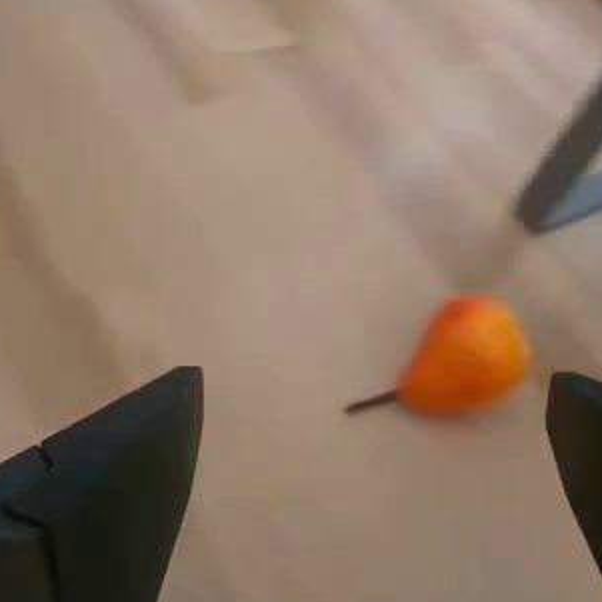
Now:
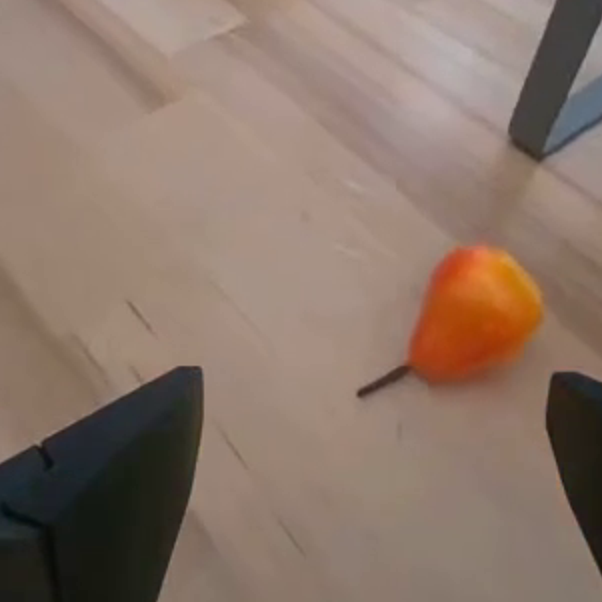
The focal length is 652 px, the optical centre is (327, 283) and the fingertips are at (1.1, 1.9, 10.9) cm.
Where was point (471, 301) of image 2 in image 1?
[466, 345]
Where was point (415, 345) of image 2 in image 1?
[406, 375]
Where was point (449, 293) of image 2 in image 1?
[447, 334]
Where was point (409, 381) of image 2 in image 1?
[393, 407]
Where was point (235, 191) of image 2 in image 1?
[259, 197]
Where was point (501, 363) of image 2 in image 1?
[483, 405]
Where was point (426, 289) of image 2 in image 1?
[426, 327]
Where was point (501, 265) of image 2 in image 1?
[498, 318]
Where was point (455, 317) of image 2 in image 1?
[451, 356]
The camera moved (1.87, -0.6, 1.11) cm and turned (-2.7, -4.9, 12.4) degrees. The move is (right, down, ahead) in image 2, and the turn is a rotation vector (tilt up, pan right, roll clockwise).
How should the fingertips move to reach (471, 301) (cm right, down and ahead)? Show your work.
Match in image 1: (466, 345)
Lens distortion: small
Corrected for the turn = (466, 345) rotated by (2.7, 4.9, -12.4) degrees = (532, 277)
Parallax in x = 532 - 471 = 61 px
Pixels from centre = 532 - 327 = 205 px
Depth = (focal length × move right - pixels from centre × move ahead) / parallax = (652 × 1.87 - 205 × 1.11) / 61 = (1219.24 - 227.55) / 61 = 991.69 / 61 = 16.3 cm
Right of the camera = (x - centre x) × depth / focal length = (471 - 327) × 16.3 / 652 = 3.6 cm
Down from the camera = (y - centre y) × depth / focal length = (301 - 283) × 16.3 / 652 = 0.5 cm
Offset = (right, down, depth) - fingertips = (3.6, 0.5, 16.3) - (1.1, 1.9, 10.9) = (2.5, -1.4, 5.4) cm
Is that point where the fingertips would close? no
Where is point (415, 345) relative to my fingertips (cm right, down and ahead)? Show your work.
Match in image 1: (406, 375)
Lens distortion: small
Corrected for the turn = (406, 375) rotated by (2.7, 4.9, -12.4) degrees = (477, 320)
Parallax in x = 477 - 415 = 62 px
Pixels from centre = 477 - 327 = 150 px
Depth = (focal length × move right - pixels from centre × move ahead) / parallax = (652 × 1.87 - 150 × 1.11) / 62 = (1219.24 - 166.5) / 62 = 1052.74 / 62 = 17.0 cm
Right of the camera = (x - centre x) × depth / focal length = (415 - 327) × 17.0 / 652 = 2.3 cm
Down from the camera = (y - centre y) × depth / focal length = (345 - 283) × 17.0 / 652 = 1.6 cm
Offset = (right, down, depth) - fingertips = (2.3, 1.6, 17.0) - (1.1, 1.9, 10.9) = (1.2, -0.3, 6.1) cm
Is that point where the fingertips would close? no
